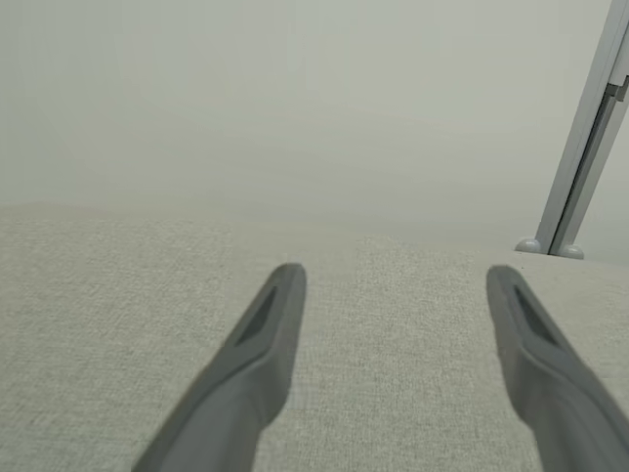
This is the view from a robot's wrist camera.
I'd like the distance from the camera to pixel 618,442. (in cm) 5.7 centimeters.
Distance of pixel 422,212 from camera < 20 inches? No.
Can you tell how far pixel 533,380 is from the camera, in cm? I'd say 7.2 centimeters.
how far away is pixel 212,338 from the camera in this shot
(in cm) That's 29.1 centimeters.
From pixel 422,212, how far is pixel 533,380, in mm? My estimate is 659 millimeters.
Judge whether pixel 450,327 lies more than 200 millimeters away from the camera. Yes.
